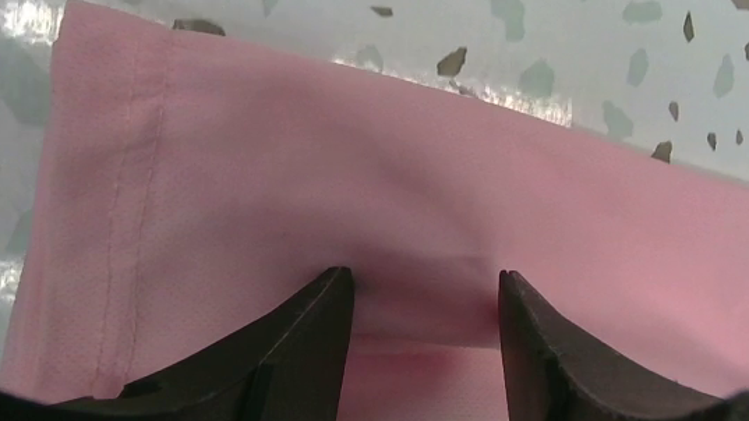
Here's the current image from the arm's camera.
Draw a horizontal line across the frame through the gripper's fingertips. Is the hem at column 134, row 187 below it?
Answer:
no
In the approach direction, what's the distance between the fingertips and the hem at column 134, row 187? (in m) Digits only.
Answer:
0.007
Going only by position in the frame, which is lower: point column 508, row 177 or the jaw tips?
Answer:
the jaw tips
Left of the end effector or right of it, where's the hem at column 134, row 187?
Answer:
left
